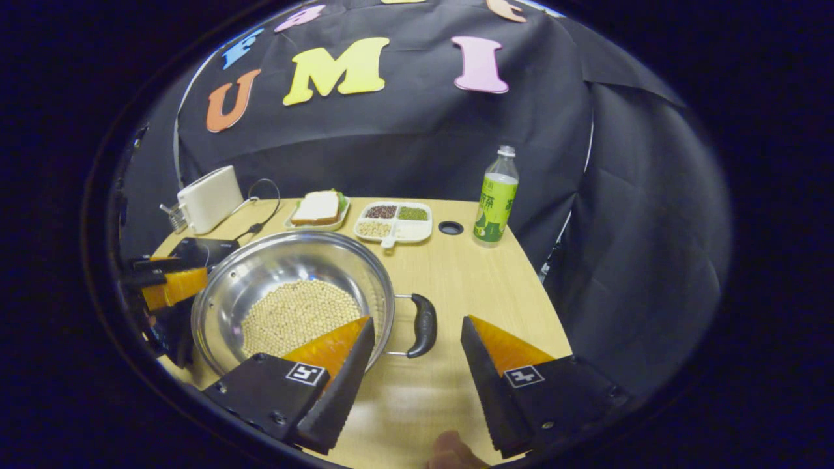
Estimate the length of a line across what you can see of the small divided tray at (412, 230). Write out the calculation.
Real size ≈ 16.6 cm
Edges: (357, 219), (432, 224)
Size in pixels = √((432 - 357)² + (224 - 219)²) = 75 px
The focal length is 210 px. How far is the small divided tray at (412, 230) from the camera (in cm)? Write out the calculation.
Distance = focal length × real size / size in pixels = 210 × 16.6 / 75 = 46.5 cm
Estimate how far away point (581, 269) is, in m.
0.59
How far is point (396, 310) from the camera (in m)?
0.28
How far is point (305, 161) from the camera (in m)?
0.61
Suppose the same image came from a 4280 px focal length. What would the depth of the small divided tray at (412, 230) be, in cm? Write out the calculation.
Distance = focal length × real size / size in pixels = 4280 × 16.6 / 75 = 947.3 cm
